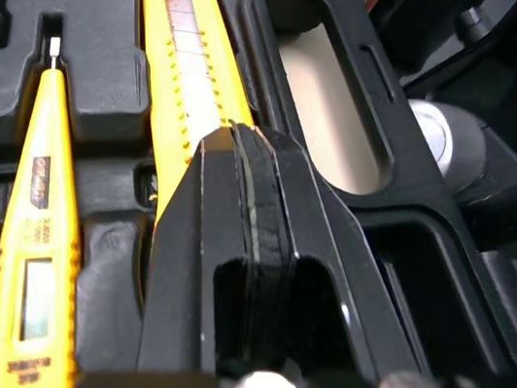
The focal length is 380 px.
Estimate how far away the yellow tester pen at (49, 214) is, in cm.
8.4
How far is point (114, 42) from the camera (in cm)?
11.5
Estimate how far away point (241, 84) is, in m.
0.116
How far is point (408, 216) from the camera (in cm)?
10.1
